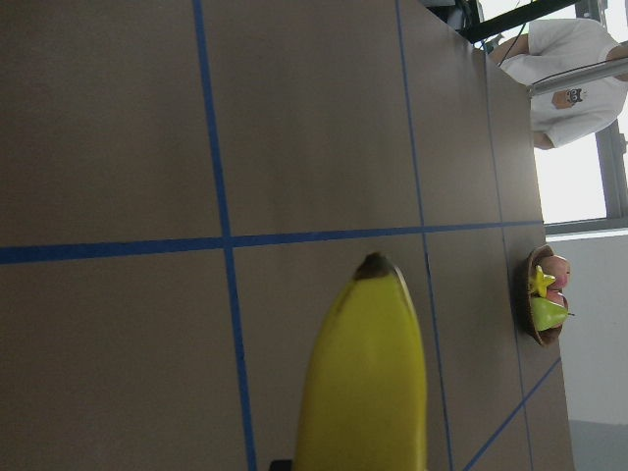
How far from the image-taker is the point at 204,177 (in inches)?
15.44

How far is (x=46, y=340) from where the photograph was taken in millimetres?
285

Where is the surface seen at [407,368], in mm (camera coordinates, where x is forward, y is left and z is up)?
(121, -25, -35)

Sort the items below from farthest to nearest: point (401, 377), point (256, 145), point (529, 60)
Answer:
1. point (529, 60)
2. point (256, 145)
3. point (401, 377)

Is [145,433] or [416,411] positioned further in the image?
[145,433]

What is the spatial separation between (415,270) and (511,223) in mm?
514

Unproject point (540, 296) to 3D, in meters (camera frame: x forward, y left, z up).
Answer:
(1.069, -0.531, -0.140)

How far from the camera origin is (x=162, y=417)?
1.115ft

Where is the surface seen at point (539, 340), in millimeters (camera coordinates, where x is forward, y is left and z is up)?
(1054, -521, -240)

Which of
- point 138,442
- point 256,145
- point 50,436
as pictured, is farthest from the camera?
point 256,145

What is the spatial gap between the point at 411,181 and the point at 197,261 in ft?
1.37

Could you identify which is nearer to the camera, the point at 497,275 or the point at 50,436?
the point at 50,436

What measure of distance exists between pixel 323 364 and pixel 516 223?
110.9 centimetres

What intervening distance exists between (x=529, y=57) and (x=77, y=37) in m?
2.17

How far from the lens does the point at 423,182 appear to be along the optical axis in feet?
2.40

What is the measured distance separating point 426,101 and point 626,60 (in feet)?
2.55

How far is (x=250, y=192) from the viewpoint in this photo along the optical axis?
1.419 ft

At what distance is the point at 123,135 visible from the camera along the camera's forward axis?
338 millimetres

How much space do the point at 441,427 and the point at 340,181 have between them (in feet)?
1.36

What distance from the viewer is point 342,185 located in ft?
1.81

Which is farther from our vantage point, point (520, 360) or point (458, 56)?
point (520, 360)

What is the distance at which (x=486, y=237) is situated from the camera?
0.94 meters

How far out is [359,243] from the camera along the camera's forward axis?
56.9 centimetres
